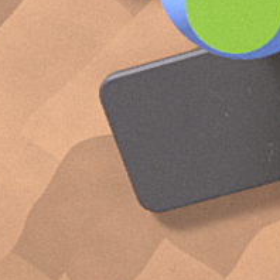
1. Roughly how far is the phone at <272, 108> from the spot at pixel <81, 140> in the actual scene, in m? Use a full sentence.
From the phone at <272, 108> to the spot at pixel <81, 140> it is 0.096 m.
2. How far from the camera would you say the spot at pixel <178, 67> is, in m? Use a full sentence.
The spot at pixel <178, 67> has a depth from the camera of 0.466 m.
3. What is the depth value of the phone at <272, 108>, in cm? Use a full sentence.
The phone at <272, 108> has a depth from the camera of 46.7 cm.
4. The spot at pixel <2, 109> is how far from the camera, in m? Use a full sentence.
The z-distance from the camera to the spot at pixel <2, 109> is 0.495 m.
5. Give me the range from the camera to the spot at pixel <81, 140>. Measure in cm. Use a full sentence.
Measured from the camera, the spot at pixel <81, 140> is 49.5 cm away.
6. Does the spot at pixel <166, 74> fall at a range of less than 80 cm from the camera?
Yes.
